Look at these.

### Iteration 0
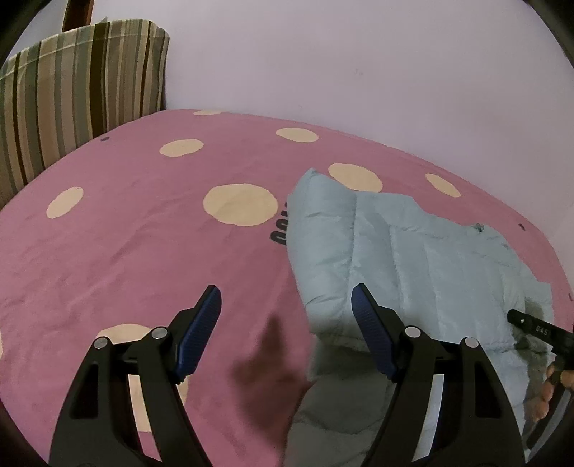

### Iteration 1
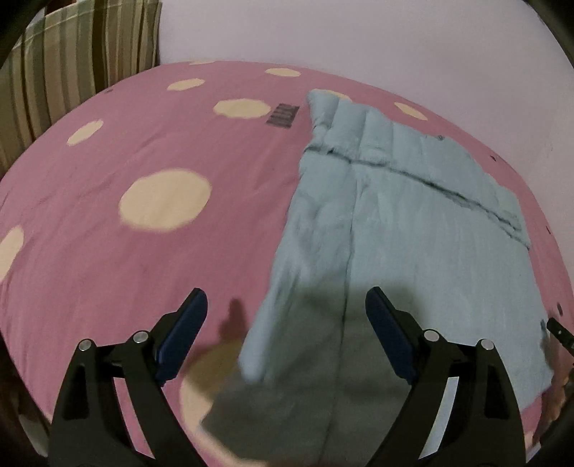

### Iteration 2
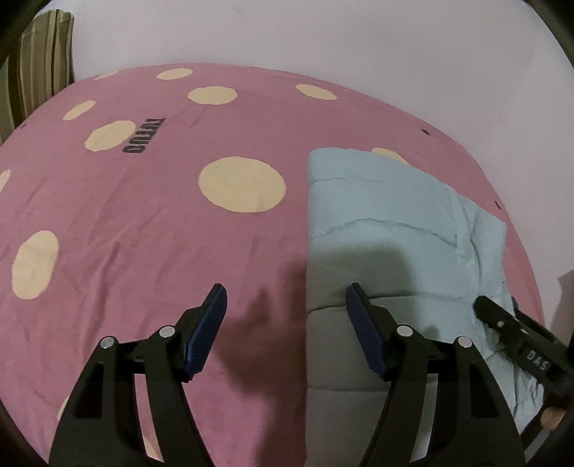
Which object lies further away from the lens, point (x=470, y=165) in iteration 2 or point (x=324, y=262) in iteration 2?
Point (x=470, y=165) in iteration 2, it's more distant.
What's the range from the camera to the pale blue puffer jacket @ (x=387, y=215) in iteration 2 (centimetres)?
The pale blue puffer jacket @ (x=387, y=215) in iteration 2 sits about 15.1 centimeters away.
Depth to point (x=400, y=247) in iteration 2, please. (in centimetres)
Roughly 13.5 centimeters.
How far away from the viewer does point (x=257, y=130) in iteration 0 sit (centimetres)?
Close to 54.6 centimeters.
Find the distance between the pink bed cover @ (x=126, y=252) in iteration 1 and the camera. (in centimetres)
Looks like 16.0 centimeters.
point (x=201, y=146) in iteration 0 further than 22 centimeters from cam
yes
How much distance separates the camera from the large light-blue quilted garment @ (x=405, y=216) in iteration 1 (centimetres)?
21.1 centimeters or so.
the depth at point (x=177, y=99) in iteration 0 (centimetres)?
The camera is 73.1 centimeters from point (x=177, y=99) in iteration 0.
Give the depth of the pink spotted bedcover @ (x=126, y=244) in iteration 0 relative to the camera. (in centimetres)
It's 22.2 centimeters away.
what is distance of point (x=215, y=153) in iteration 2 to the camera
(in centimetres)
Roughly 28.1 centimeters.
